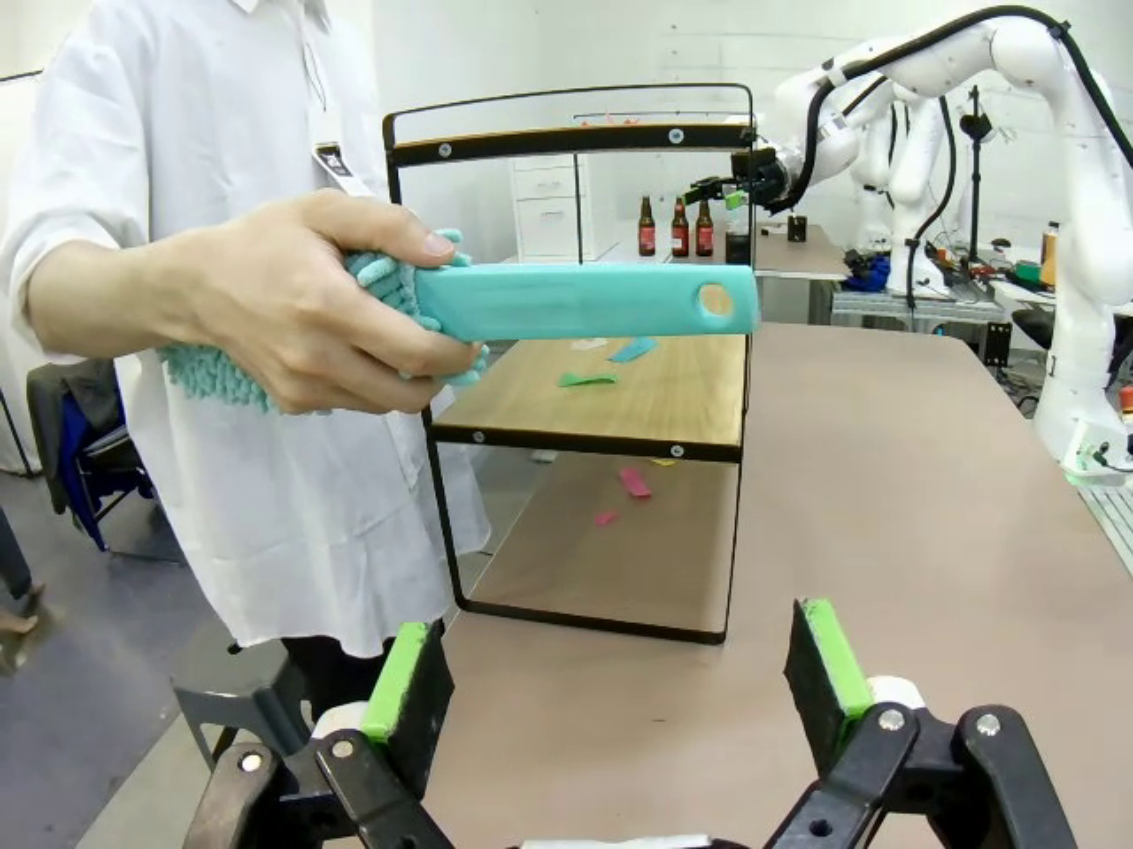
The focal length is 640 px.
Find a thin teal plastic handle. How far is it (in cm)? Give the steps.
Location: (466, 308)
Opposite edges: (420, 304), (756, 295)
Apparent size = sqrt((756 - 420)^2 + (304 - 295)^2) = 336 px
Real size ≈ 13.6 cm
Distance = focal length * real size / apparent size = 640 * 13.6 / 336 = 25.9 cm
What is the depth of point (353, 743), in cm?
9.3
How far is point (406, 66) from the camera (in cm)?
220.6
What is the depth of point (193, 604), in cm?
166.9
